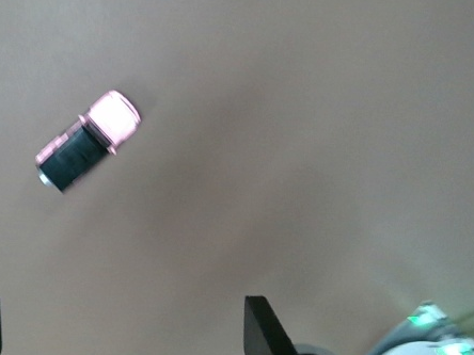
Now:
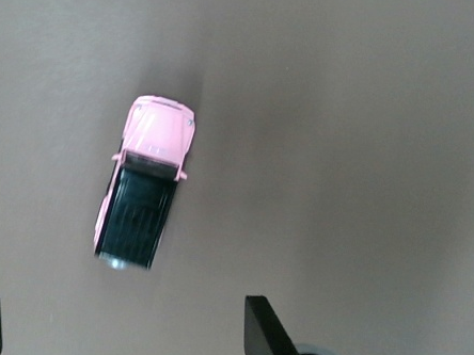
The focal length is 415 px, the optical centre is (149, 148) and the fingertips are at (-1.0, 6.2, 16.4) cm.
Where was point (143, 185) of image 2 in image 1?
[88, 142]
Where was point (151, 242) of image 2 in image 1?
[72, 178]
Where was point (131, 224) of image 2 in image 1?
[67, 160]
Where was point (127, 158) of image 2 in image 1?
[87, 121]
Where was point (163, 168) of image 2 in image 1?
[104, 140]
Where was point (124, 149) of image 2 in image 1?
[87, 115]
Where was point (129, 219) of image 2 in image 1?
[67, 156]
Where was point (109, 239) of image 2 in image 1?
[49, 162]
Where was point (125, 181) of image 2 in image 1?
[78, 134]
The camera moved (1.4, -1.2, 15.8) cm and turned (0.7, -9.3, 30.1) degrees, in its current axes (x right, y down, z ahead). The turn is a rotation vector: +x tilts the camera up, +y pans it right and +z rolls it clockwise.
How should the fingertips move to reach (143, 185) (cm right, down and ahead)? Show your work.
Match in image 1: (88, 142)
Lens distortion: small
Corrected for the turn = (88, 142) rotated by (-0.7, 9.3, -30.1) degrees = (159, 161)
Parallax in y = 161 - 185 = -24 px
Pixels from centre = 161 - 148 = 13 px
Depth = (focal length × move down - pixels from centre × move ahead) / parallax = (415 × (-1.2) - 13 × 15.8) / (-24) = (-498 - 205.4) / (-24) = -703.4 / (-24) = 29.3 cm
Right of the camera = (x - centre x) × depth / focal length = (143 - 149) × 29.3 / 415 = -0.4 cm
Down from the camera = (y - centre y) × depth / focal length = (185 - 148) × 29.3 / 415 = 2.6 cm
From the fingertips = (right, down, depth) - fingertips = (-0.4, 2.6, 29.3) - (-1.0, 6.2, 16.4) = (0.6, -3.6, 12.9) cm
If I closed now, would that point be between the fingertips? no
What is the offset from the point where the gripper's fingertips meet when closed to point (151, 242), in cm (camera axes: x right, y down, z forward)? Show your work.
Match in image 1: (72, 178)
Lens distortion: small
Corrected for the turn = (72, 178) rotated by (-0.7, 9.3, -30.1) degrees = (163, 199)
Parallax in y = 199 - 242 = -43 px
Pixels from centre = 199 - 148 = 51 px
Depth = (focal length × move down - pixels from centre × move ahead) / parallax = (415 × (-1.2) - 51 × 15.8) / (-43) = (-498 - 805.8) / (-43) = -1303.8 / (-43) = 30.3 cm
Right of the camera = (x - centre x) × depth / focal length = (151 - 149) × 30.3 / 415 = 0.1 cm
Down from the camera = (y - centre y) × depth / focal length = (242 - 148) × 30.3 / 415 = 6.9 cm
From the fingertips = (right, down, depth) - fingertips = (0.1, 6.9, 30.3) - (-1.0, 6.2, 16.4) = (1.1, 0.7, 13.9) cm
If I closed now, would that point be between the fingertips? no
